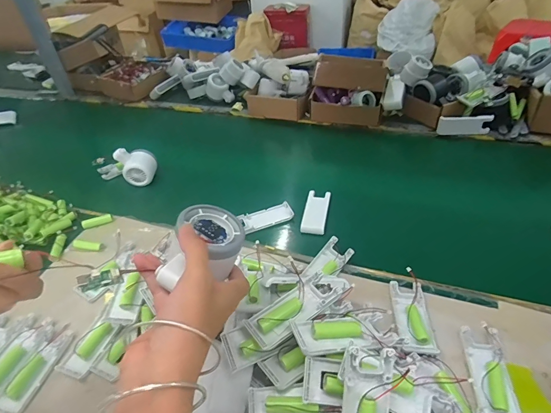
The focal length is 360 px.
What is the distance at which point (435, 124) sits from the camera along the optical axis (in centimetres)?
81.2

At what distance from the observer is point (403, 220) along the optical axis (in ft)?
3.126

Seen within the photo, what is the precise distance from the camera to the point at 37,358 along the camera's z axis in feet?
1.451

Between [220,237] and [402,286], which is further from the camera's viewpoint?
[402,286]

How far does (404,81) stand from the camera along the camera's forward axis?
2.833ft

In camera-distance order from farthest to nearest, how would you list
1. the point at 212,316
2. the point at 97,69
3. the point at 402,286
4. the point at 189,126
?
the point at 97,69 > the point at 189,126 > the point at 402,286 > the point at 212,316

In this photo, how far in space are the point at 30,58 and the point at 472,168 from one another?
171.8 cm

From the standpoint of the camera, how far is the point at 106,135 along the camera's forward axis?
3.787 feet

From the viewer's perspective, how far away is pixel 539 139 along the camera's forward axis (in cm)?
75.3

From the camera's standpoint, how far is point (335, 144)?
926 mm

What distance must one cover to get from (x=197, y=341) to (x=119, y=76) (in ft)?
3.617

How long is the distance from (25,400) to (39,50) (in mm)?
1015

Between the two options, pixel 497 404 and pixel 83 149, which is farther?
pixel 83 149

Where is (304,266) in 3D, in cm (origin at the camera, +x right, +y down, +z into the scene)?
(4.3, 8.8, 52.7)

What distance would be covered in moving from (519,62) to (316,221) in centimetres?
70.6

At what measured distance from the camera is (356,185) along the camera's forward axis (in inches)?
37.88

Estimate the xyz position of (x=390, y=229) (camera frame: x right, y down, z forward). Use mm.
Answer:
(315, 63, 983)

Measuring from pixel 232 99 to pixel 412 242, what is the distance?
0.627 metres

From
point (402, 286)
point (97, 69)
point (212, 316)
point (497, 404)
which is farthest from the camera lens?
point (97, 69)

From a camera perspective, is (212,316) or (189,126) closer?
(212,316)

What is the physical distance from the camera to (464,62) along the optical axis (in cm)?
85.4

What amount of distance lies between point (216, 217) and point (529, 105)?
82.3 centimetres

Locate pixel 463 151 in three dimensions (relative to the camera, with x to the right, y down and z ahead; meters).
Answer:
(0.418, -0.123, 0.800)
